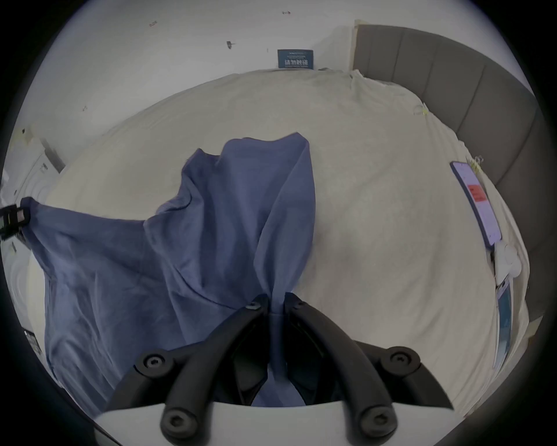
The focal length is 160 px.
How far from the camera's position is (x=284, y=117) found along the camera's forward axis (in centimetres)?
22.1

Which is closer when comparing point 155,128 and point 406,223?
point 406,223

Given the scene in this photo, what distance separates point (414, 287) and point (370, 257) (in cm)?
5.2

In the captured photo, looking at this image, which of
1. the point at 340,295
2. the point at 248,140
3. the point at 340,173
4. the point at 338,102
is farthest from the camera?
the point at 338,102

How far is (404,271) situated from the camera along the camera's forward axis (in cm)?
10.9

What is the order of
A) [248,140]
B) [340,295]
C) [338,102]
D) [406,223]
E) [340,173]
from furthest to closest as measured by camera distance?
[338,102], [248,140], [340,173], [406,223], [340,295]

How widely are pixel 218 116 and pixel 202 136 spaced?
0.235 feet

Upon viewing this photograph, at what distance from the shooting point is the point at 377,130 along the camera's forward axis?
20.0 centimetres

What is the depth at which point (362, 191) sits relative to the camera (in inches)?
5.78

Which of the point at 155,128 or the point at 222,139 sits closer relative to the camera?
the point at 222,139

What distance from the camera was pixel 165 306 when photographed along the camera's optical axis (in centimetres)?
10.5

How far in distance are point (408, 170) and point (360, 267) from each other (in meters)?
0.148

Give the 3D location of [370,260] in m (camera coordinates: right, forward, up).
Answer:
(0.072, 0.116, -0.029)

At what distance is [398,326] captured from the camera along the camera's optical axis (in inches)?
3.52

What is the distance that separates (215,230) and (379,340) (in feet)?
0.521

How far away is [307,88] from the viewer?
0.306 m

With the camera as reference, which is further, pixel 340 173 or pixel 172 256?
pixel 340 173

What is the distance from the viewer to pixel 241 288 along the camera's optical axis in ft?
0.365

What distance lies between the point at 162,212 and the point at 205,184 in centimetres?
5.4

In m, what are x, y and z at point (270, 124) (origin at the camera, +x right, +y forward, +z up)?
(-0.012, 0.212, 0.145)

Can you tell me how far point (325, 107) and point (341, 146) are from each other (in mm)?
126

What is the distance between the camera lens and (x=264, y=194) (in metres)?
0.146

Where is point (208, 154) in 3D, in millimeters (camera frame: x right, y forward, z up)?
(-88, 184, 87)
